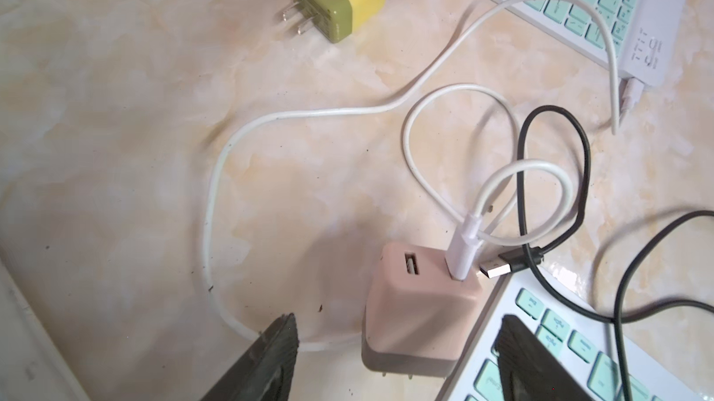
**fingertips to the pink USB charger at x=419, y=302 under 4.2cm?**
yes

